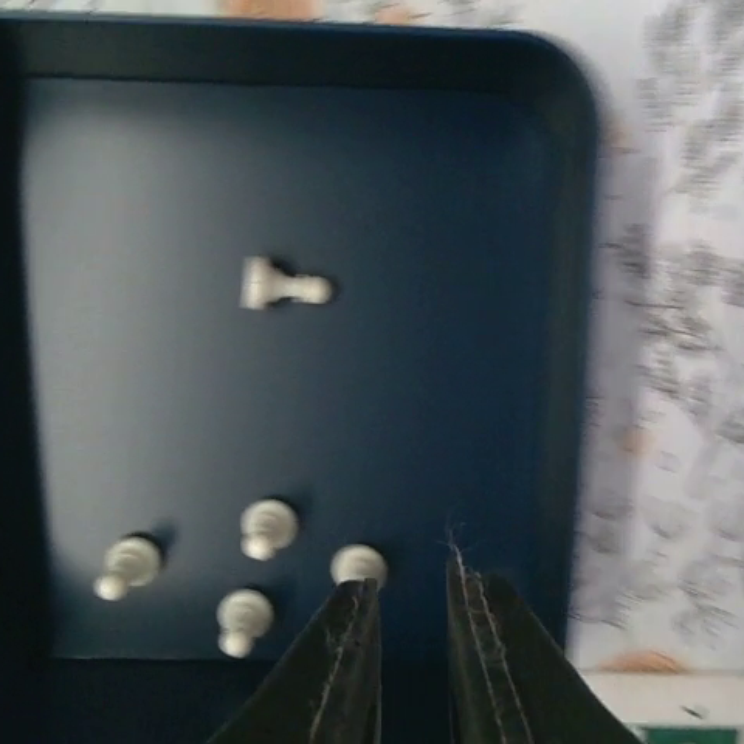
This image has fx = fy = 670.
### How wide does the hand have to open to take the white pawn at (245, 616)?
That'd be about 1.6 centimetres.

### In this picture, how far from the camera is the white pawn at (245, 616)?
It's roughly 21.3 centimetres from the lens.

